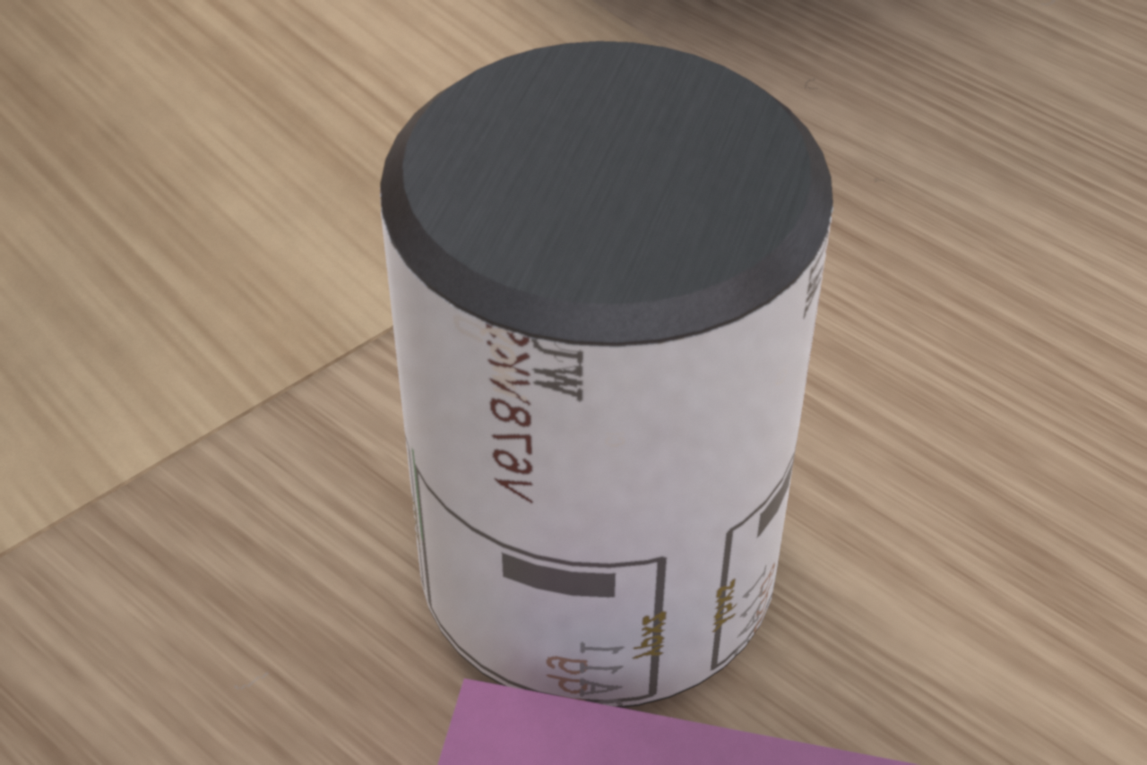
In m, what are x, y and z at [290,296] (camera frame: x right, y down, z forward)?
(-0.069, -0.021, 0.402)

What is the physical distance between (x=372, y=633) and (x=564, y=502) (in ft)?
0.26

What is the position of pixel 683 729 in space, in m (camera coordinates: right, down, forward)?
(0.019, 0.061, 0.290)

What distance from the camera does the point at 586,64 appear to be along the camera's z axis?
0.936 ft

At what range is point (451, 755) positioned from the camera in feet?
0.94

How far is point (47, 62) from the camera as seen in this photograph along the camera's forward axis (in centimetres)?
46.6

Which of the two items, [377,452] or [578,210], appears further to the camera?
[377,452]

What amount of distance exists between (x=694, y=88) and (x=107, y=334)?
0.18 m

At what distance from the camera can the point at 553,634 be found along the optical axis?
303mm

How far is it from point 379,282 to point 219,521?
7.9cm

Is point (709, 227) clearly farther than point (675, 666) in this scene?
No

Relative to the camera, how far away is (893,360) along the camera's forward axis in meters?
0.39

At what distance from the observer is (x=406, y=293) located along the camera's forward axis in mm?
263

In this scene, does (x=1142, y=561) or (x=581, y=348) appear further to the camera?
(x=1142, y=561)

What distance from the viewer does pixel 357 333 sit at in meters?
0.39

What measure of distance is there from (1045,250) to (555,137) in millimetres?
189

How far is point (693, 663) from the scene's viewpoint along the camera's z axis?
12.46 inches

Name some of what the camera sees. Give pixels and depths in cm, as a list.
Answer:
- can (602, 359): 24.8 cm
